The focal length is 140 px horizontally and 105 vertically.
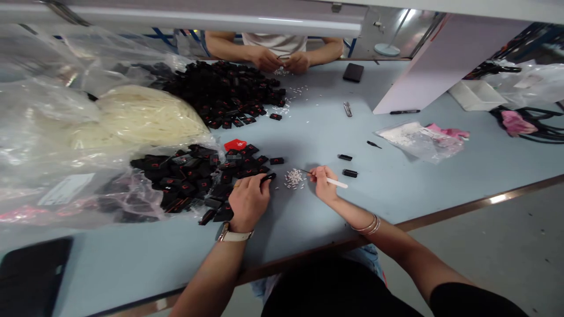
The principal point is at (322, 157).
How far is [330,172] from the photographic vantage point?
0.325 metres

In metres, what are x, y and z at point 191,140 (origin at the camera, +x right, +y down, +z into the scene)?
(-0.315, -0.053, 0.336)

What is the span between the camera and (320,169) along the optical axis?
12.22 inches

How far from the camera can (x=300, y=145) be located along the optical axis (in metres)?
0.433

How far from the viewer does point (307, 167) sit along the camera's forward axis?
1.313 feet

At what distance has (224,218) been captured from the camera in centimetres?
30.6

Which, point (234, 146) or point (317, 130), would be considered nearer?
point (234, 146)

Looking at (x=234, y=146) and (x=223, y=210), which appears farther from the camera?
(x=234, y=146)

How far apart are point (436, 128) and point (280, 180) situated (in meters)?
0.610

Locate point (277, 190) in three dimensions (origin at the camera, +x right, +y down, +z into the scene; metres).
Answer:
(-0.116, 0.114, 0.359)

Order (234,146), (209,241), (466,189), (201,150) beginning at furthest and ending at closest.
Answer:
1. (466,189)
2. (234,146)
3. (201,150)
4. (209,241)

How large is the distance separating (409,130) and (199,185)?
2.209 ft

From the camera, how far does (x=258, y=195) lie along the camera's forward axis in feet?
0.943

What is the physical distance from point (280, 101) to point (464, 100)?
2.702 ft

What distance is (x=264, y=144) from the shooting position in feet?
1.384

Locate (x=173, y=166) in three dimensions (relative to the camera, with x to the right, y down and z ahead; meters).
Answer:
(-0.352, 0.031, 0.329)

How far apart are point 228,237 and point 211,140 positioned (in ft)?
0.995

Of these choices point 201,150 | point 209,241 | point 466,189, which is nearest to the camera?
point 209,241

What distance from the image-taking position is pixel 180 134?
0.355 m

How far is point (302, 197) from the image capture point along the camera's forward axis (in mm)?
355

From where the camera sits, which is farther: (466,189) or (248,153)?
(466,189)

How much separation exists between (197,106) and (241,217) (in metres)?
0.439

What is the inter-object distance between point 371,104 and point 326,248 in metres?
0.634
